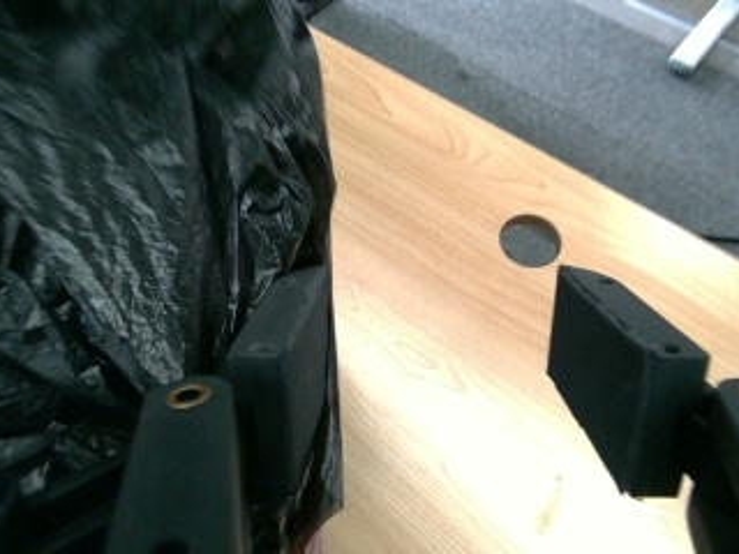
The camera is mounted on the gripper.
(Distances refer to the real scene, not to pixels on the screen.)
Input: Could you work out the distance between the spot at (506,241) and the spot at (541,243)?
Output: The distance is about 2.8 centimetres.
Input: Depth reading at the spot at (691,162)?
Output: The spot at (691,162) sits about 118.4 centimetres away.
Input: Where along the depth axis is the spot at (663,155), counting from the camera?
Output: About 119.4 centimetres.
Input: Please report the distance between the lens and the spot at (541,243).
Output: That's 40.4 centimetres.
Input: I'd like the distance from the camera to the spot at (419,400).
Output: 35.1 centimetres, roughly.
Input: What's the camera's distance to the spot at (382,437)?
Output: Maybe 34.2 centimetres.
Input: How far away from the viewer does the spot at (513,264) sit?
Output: 39.3 centimetres from the camera.
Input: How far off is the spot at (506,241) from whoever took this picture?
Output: 40.7 centimetres or so.
